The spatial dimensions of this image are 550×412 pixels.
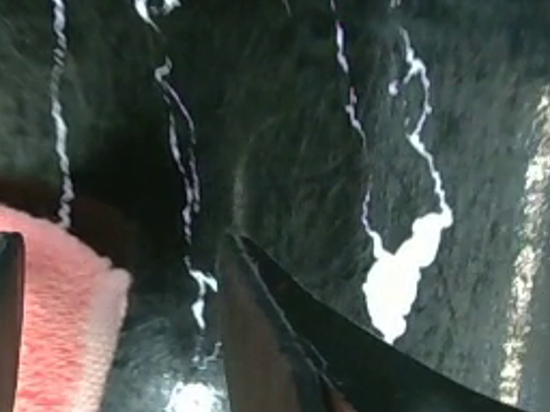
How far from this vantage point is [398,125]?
16.7 cm

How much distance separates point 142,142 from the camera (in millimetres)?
163

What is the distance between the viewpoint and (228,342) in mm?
145

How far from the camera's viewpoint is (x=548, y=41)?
16.6 centimetres

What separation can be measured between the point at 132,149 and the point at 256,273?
0.165 feet

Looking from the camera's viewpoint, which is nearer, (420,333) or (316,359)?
(316,359)

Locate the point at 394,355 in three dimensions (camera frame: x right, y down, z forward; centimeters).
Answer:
(1.3, 1.6, 9.7)

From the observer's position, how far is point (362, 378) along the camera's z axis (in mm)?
88

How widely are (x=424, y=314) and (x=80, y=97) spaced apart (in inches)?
3.21

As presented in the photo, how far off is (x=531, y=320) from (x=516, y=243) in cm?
1.7

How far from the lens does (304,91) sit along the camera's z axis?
0.16 m

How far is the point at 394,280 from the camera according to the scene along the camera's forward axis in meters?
0.18

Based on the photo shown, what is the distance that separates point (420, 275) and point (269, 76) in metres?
0.05

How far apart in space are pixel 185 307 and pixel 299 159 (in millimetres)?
38

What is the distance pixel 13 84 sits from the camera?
15.7 centimetres

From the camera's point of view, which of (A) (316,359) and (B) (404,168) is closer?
(A) (316,359)

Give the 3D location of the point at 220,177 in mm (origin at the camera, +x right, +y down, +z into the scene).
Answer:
(-11, -6, 166)

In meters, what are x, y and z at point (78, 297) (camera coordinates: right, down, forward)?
(-0.038, 0.018, 0.162)

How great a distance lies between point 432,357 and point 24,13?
0.11 m

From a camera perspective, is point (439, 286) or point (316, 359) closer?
point (316, 359)

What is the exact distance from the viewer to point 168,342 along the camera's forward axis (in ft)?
0.57
